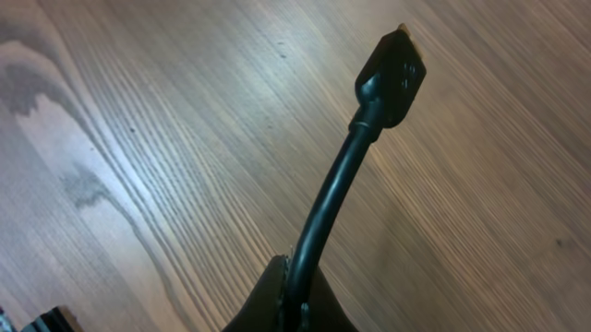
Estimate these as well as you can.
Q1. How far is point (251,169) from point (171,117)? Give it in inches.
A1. 3.8

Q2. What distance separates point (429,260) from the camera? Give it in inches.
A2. 10.7

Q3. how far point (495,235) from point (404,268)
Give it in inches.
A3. 3.4

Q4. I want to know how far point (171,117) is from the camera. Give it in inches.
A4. 11.8

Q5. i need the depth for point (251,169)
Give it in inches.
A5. 11.5

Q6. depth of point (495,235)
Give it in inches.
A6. 10.5

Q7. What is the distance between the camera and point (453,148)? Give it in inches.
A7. 10.6

